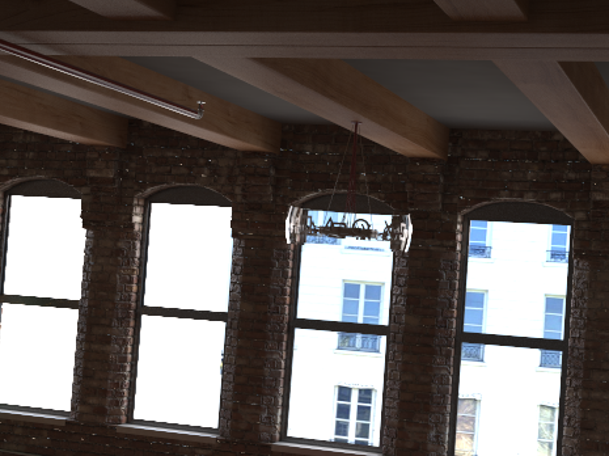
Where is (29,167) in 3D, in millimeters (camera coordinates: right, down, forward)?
(-2504, -557, 10753)

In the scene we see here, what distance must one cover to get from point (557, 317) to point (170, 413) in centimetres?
351

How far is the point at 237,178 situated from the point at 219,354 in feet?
5.07

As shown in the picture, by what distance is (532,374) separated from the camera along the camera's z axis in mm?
9247

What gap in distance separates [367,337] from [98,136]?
9.32ft

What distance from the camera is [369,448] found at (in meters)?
9.66

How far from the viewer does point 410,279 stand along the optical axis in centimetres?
947

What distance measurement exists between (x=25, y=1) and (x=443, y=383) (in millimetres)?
5367

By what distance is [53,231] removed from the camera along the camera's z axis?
10889mm

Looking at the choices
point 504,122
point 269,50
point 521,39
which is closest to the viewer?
point 521,39

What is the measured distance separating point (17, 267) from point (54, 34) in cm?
621

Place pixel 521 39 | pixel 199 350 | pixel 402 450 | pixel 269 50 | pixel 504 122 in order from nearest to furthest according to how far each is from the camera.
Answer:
1. pixel 521 39
2. pixel 269 50
3. pixel 504 122
4. pixel 402 450
5. pixel 199 350

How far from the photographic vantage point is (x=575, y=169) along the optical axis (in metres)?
9.01

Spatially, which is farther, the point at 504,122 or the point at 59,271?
the point at 59,271

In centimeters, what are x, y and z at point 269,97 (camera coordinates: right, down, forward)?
(-26, -95, 850)

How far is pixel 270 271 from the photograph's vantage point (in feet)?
32.5

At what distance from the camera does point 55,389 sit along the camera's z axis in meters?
10.7

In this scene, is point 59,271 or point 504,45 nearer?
point 504,45

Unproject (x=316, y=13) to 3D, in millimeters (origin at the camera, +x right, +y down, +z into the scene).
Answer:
(48, -852, 4613)

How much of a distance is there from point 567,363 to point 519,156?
168 centimetres

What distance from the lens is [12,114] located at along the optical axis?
8.80 metres

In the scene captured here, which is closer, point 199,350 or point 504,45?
point 504,45

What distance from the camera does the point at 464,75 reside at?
6.97 meters
